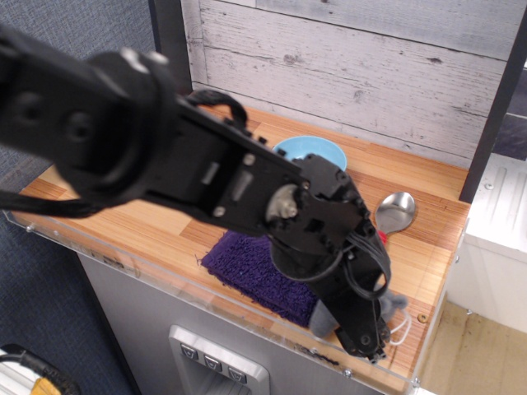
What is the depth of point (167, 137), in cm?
14.4
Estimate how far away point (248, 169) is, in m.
0.181
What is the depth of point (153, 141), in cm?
14.2
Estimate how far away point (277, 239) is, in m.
0.234
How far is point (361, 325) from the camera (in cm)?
27.9
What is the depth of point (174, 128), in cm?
14.5
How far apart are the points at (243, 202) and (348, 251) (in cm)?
9.2
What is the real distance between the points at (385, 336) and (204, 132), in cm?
19.0
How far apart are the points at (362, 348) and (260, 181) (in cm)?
13.4
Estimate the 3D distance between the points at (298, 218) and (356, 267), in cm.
8.3
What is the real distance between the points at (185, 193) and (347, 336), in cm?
16.3
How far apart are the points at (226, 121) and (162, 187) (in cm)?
4.5
